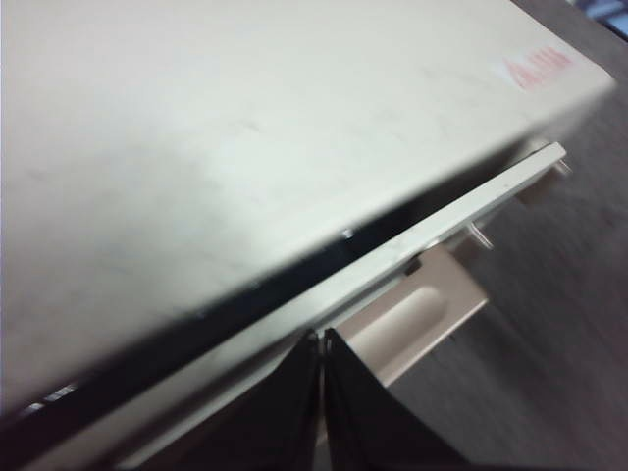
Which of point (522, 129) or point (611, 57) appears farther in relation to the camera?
point (611, 57)

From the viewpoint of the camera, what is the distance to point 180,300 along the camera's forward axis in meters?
0.109

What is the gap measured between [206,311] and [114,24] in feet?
0.376

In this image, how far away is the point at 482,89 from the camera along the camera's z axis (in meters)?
0.181

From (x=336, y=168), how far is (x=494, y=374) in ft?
0.892

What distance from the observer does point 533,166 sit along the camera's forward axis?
0.578 feet

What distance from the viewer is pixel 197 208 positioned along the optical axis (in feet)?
0.405

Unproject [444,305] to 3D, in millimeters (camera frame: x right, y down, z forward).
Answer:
(40, 23, 146)

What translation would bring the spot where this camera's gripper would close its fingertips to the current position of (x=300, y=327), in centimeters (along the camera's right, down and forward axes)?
(-0.6, -0.2, -1.1)

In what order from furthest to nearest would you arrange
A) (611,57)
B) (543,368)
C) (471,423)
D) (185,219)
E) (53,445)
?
(611,57), (543,368), (471,423), (185,219), (53,445)

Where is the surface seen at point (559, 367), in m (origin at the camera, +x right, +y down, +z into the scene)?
(0.191, 0.106, 0.360)

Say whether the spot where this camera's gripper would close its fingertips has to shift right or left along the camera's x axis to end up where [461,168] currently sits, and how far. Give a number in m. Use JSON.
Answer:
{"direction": "right", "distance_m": 0.050}

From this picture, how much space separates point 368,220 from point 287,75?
64 mm

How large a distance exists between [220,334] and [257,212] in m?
0.035

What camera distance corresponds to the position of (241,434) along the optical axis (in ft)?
0.239

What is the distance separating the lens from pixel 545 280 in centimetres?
40.6

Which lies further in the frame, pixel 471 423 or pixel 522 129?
pixel 471 423

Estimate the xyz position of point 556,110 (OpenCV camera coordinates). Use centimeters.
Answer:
(9.8, -5.3, 18.8)

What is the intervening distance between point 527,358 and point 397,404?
32.2cm

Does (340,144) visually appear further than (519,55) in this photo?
No

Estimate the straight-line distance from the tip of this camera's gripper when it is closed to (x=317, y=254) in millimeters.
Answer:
22

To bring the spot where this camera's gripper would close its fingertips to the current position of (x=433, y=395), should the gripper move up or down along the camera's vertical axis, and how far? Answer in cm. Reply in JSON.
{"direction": "down", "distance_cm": 8.9}

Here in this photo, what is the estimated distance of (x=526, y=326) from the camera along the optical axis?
37.5cm

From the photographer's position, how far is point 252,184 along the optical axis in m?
0.131

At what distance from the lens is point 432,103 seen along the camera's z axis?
0.169 metres

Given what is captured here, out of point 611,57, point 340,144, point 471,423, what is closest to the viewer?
point 340,144

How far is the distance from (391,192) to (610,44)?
2.489ft
